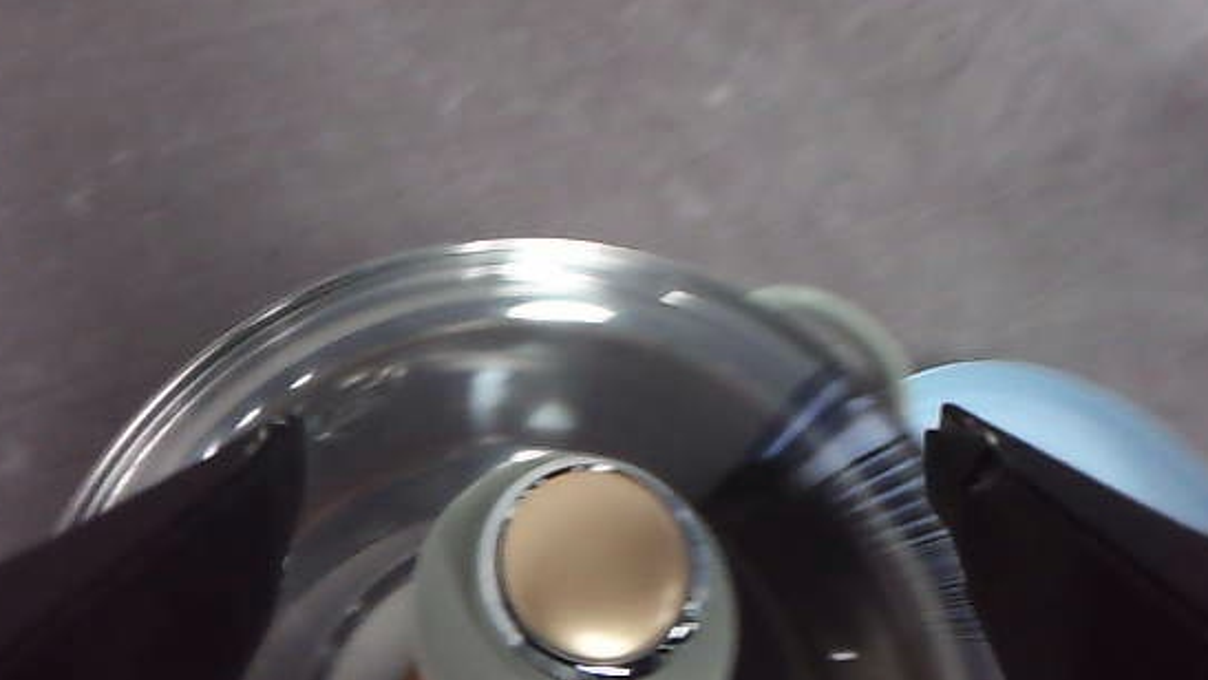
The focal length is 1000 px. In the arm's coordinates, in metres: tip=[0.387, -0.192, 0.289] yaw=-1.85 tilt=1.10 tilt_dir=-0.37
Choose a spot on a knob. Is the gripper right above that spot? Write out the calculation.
Knob: pixel (577, 595)
Going straight down, the gripper lands at: (544, 667)
Error right in the picture ≈ 0.006 m
Error up in the picture ≈ 0.012 m
Picture right, in the arm's axes = (cos(yaw), sin(yaw)) = (cos(-1.85), sin(-1.85)) = (-0.276, -0.961)
Picture up, in the arm's axes = (-sin(yaw), cos(yaw)) = (0.961, -0.276)
Move = error right × picture right + error up × picture up = 0.006 × (-0.276, -0.961) + 0.012 × (0.961, -0.276) = (0.010, -0.009) m
New position = tip + move = (0.387, -0.192) + (0.010, -0.009) = (0.397, -0.201) m
Distance to move = √(0.010² + (-0.009)²) = 0.013 m
Lined up (within 0.02 m)? 0.013 < 0.02, so yes
